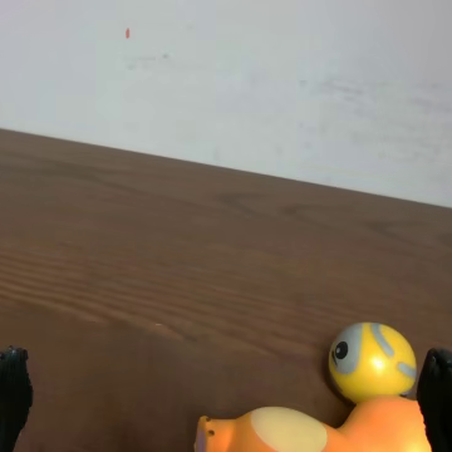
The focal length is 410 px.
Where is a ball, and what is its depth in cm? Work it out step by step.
Location: (371, 357)
Edges: (329, 367), (413, 353)
Size in the image = sqrt((413 - 329)^2 + (367 - 353)^2) = 85 px
Physical size: about 5.6 cm
Depth = focal length * physical size / size in the image = 410 * 5.6 / 85 = 27.0 cm
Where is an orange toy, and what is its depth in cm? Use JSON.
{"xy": [384, 427], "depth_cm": 21.3}
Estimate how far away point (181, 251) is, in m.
0.43
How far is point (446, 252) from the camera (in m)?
0.49
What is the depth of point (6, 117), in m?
0.63
